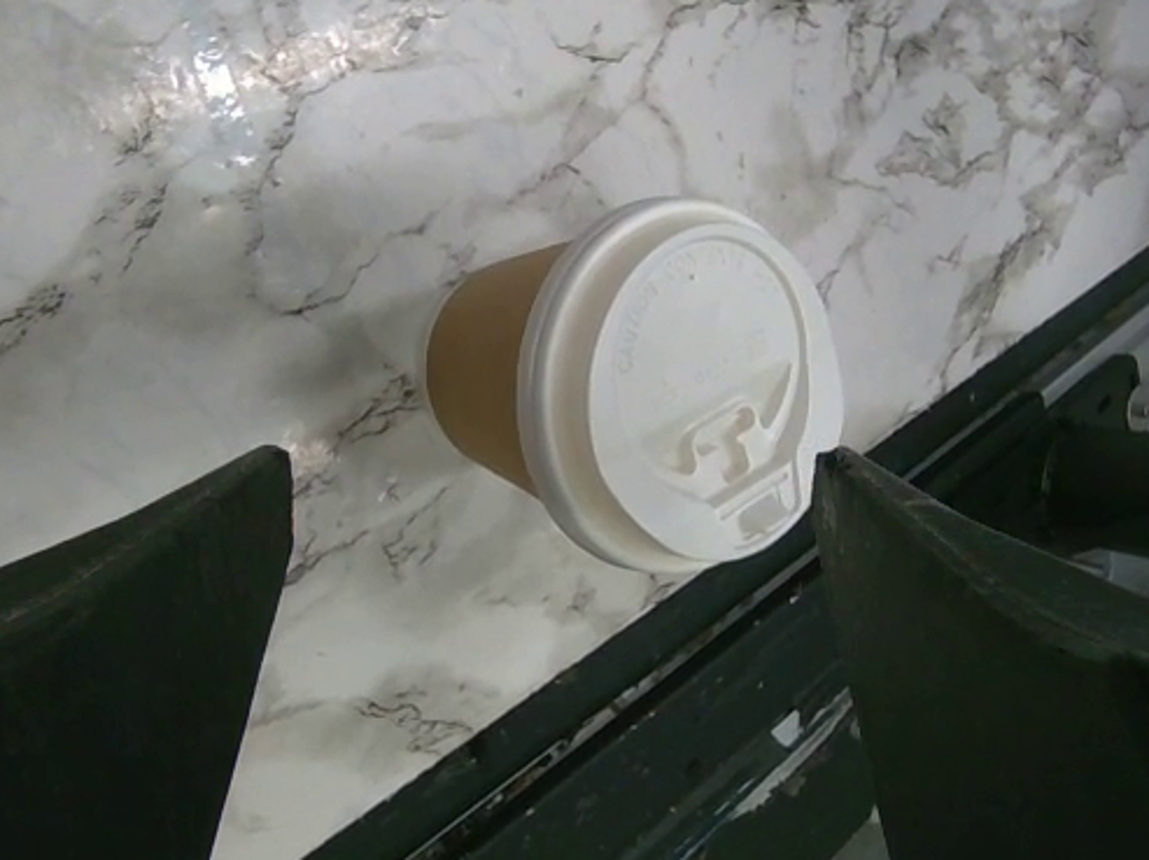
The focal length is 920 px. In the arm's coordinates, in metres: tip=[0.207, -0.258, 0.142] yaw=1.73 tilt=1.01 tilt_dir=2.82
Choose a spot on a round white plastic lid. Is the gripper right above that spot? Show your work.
Round white plastic lid: pixel (681, 390)
Going straight down, the gripper lands at: (294, 416)
Error right in the image ≈ 0.056 m
Error up in the image ≈ 0.009 m
Image right, in the arm's axes = (cos(yaw), sin(yaw)) = (cos(1.73), sin(1.73)) = (-0.159, 0.987)
Image up, in the arm's axes = (-sin(yaw), cos(yaw)) = (-0.987, -0.159)
Move = error right · image right + error up · image up = 0.056 · (-0.159, 0.987) + 0.009 · (-0.987, -0.159) = (-0.018, 0.054) m
New position = tip + move = (0.207, -0.258) + (-0.018, 0.054) = (0.189, -0.204) m
Distance to move = √((-0.018)² + 0.054²) = 0.057 m
Lined up (within 0.02 m)? 0.057 ≥ 0.02, so no
